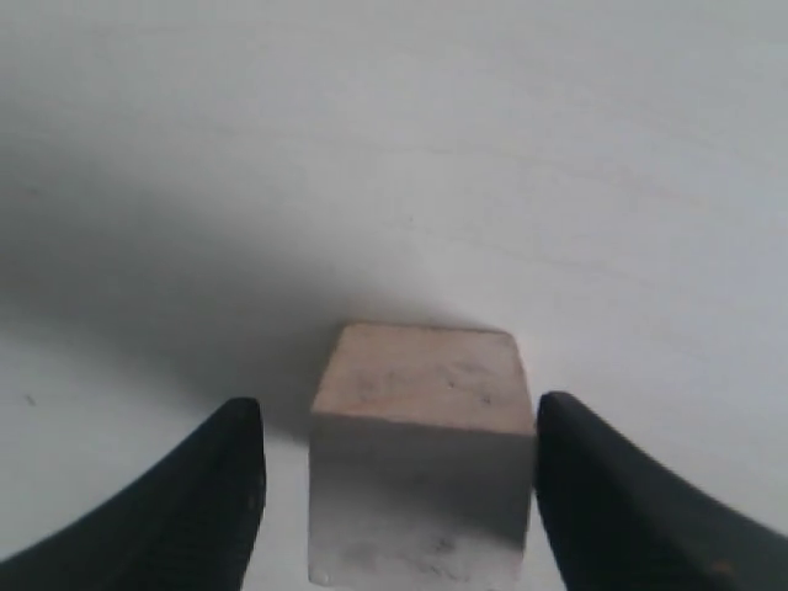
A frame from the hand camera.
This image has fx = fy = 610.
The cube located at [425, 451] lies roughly 1.6 centimeters from the fingertips.
